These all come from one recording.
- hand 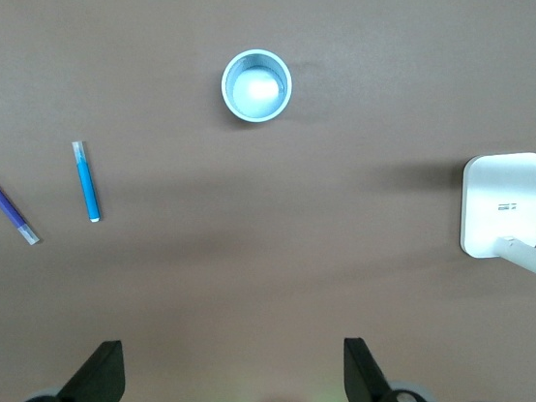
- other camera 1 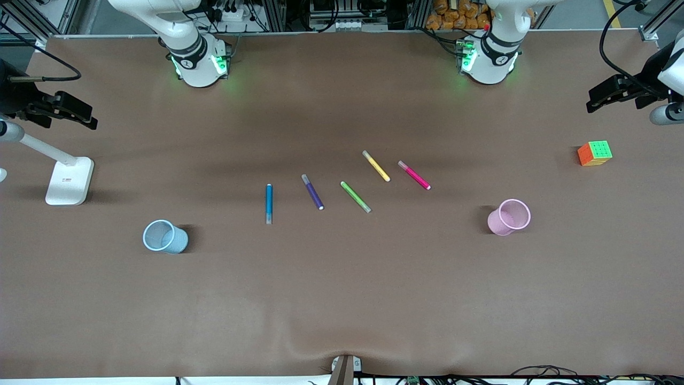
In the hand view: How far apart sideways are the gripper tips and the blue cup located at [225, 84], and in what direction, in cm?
Looks like 3 centimeters to the left.
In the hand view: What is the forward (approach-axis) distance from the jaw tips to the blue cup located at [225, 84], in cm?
34 centimeters ahead.
